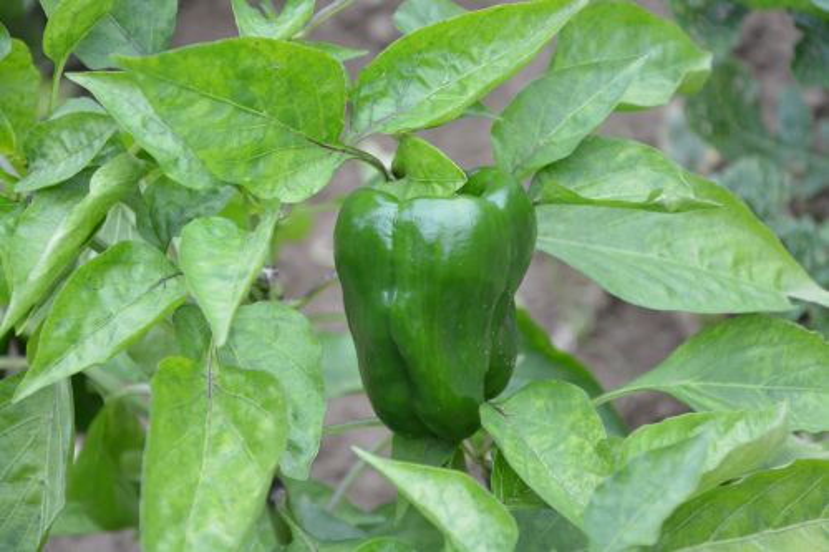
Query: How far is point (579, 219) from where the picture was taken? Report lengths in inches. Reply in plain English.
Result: In this image, the depth of point (579, 219) is roughly 33.5 inches.
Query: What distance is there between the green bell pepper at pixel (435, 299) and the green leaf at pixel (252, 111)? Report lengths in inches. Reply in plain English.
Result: Straight-line distance, the green bell pepper at pixel (435, 299) to the green leaf at pixel (252, 111): 4.1 inches.
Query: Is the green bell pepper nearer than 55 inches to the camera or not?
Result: Yes.
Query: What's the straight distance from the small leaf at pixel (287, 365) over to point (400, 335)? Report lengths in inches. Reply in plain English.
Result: The distance from the small leaf at pixel (287, 365) to point (400, 335) is 2.1 inches.
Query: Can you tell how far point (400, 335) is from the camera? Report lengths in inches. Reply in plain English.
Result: Point (400, 335) sits 29.4 inches from the camera.
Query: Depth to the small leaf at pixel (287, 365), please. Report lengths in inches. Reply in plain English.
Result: Along the camera's viewing axis, the small leaf at pixel (287, 365) is 28.2 inches out.
